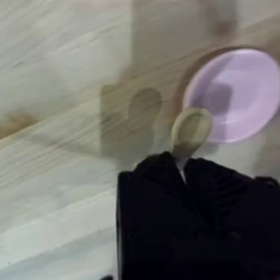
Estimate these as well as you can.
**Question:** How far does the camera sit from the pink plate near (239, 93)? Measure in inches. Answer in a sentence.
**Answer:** Judging by eye, the pink plate near (239, 93) is 9.4 inches from the camera.

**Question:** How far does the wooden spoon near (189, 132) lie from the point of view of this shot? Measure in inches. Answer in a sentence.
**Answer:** The wooden spoon near (189, 132) lies at roughly 7.7 inches from the camera.

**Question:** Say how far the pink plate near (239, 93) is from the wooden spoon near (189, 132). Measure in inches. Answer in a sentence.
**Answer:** Taking depth into account, the pink plate near (239, 93) and the wooden spoon near (189, 132) are 2.8 inches apart.

